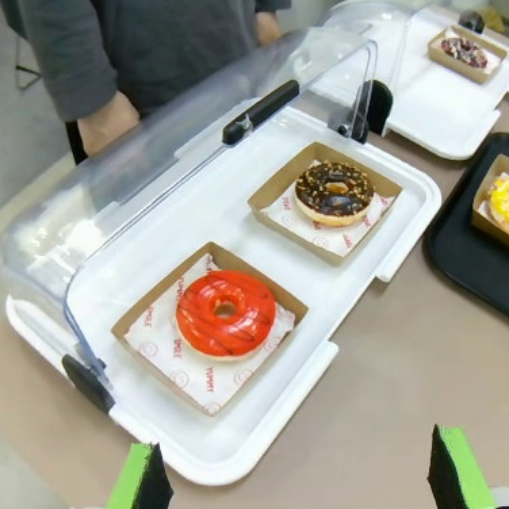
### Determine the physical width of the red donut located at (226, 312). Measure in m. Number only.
0.088

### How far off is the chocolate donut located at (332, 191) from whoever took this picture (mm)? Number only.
563

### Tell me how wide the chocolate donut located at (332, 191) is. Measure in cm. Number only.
9.2

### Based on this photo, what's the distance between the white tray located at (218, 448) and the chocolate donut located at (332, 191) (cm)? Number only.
31.9

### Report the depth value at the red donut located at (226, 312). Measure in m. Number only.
0.467

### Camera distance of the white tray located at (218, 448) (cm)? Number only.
41.8

